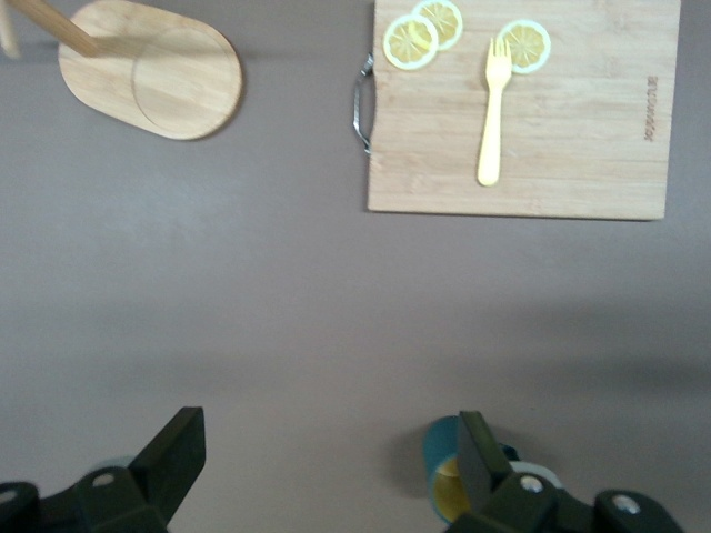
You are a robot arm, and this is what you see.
Q: How far does the camera sit from the cup at (441, 460)?
A: 42.3cm
Q: The spot at (344, 466) closer than 30cm to the lens?
A: nope
Q: What is the direct line distance between the board at (578, 133) and the cup at (441, 460)?
A: 37.9cm
Q: How far is the spot at (344, 466) away from the spot at (437, 505)?
A: 13.5cm
Q: How far is the board at (578, 133) from me, looking through this camera?
A: 47.4cm
Q: How far is the spot at (347, 500) located from the spot at (320, 379)?
A: 15.3cm
Q: distance camera the spot at (117, 192)
A: 51.4cm
